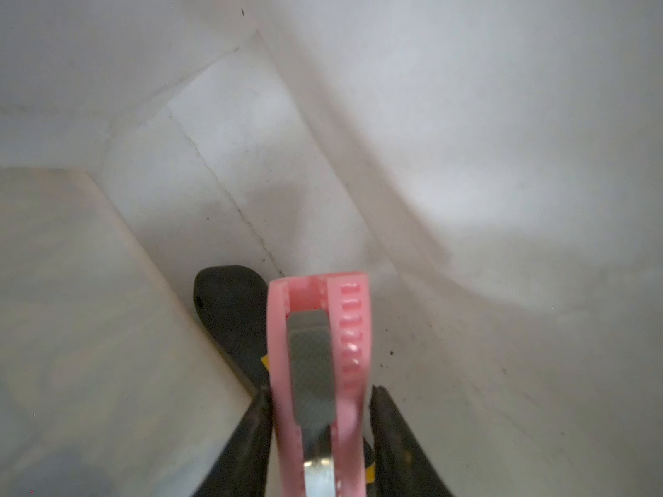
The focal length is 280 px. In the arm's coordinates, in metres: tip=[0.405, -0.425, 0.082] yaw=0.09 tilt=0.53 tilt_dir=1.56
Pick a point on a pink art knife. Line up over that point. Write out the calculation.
Pink art knife: pixel (352, 317)
Where the gripper would land: (317, 401)
Gap right in the picture ≈ 0.010 m
Gap up in the picture ≈ 0.029 m
Picture right, in the arm's axes = (cos(yaw), sin(yaw)) = (cos(0.09), sin(0.09)) = (0.996, 0.090)
Picture up, in the arm's axes = (-sin(yaw), cos(yaw)) = (-0.090, 0.996)
Move = gap right × picture right + gap up × picture up = 0.010 × (0.996, 0.090) + 0.029 × (-0.090, 0.996) = (0.007, 0.030) m
New position = tip + move = (0.405, -0.425) + (0.007, 0.030) = (0.412, -0.395) m
Distance to move = √(0.007² + 0.030²) = 0.031 m
Lined up before the move (within 0.02 m)? 0.031 ≥ 0.02, so no
